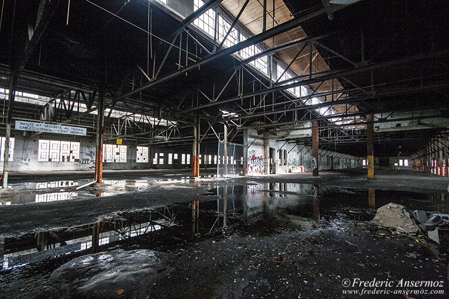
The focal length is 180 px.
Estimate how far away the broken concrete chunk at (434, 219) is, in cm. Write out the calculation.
Edges: (427, 223), (441, 216)
Actual size ~ 35.3 cm
Size in the image = sqrt((441 - 427)**2 + (223 - 216)**2) = 16 px
Distance = focal length * actual size / size in the image = 180 * 35.3 / 16 = 397.1 cm
